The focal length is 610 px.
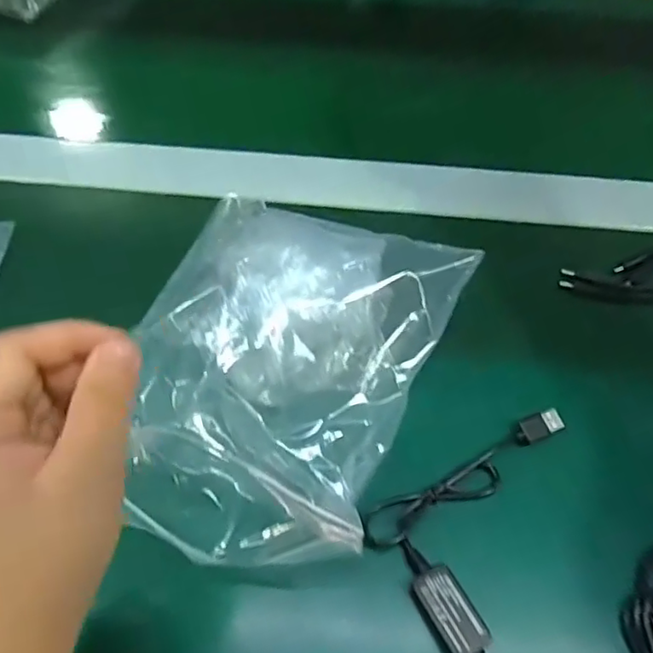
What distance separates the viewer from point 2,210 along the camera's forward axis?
69.5 cm

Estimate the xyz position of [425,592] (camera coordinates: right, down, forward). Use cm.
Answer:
(5.0, 13.2, 30.6)

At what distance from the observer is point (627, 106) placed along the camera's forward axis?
1.944 ft

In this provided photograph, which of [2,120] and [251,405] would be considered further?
[2,120]

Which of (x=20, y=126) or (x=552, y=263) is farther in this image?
(x=20, y=126)

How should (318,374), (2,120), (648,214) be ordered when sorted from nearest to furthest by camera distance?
1. (318,374)
2. (648,214)
3. (2,120)

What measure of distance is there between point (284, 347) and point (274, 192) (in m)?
0.19

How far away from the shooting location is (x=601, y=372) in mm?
388

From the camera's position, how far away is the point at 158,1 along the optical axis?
763 mm

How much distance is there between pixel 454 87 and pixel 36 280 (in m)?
0.53

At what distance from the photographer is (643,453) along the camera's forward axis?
0.36 metres

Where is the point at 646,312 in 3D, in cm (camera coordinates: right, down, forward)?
(21.5, -1.0, 40.7)

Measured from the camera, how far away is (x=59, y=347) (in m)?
0.21

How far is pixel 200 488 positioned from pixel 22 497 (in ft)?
0.50

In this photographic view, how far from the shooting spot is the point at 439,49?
0.62 metres

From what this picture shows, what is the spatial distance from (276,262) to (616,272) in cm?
24.2

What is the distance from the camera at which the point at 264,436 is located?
1.140 feet

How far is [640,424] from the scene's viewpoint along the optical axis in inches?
14.43

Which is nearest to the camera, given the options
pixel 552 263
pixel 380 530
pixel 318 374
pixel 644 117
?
pixel 380 530

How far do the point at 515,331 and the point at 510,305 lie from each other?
18mm

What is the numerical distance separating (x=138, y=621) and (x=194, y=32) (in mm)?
746

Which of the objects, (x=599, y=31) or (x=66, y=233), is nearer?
(x=599, y=31)

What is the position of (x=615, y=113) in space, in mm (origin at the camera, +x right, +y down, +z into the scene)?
(293, -215, 609)
